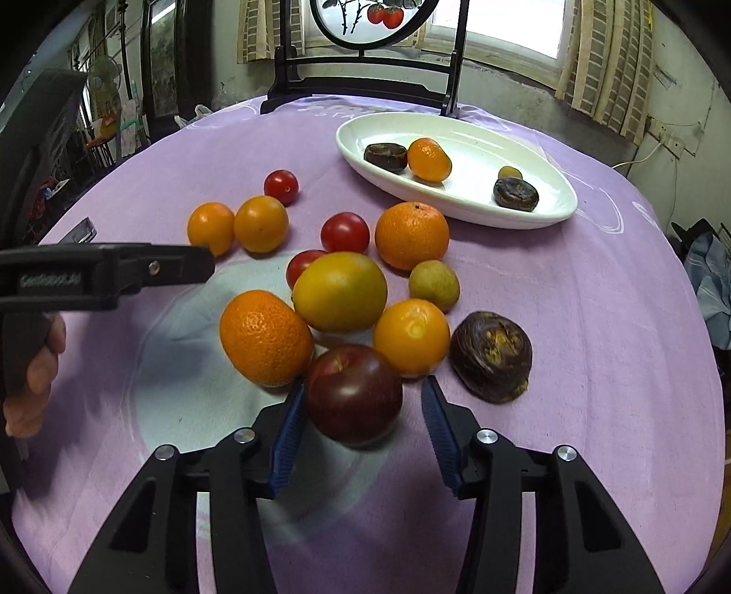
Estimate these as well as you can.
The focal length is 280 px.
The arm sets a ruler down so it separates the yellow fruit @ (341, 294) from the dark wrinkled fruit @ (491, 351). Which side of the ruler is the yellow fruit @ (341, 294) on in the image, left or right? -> left
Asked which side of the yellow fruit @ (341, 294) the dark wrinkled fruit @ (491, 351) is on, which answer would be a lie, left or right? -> left
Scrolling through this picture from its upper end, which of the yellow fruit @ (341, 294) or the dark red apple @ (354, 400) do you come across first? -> the yellow fruit
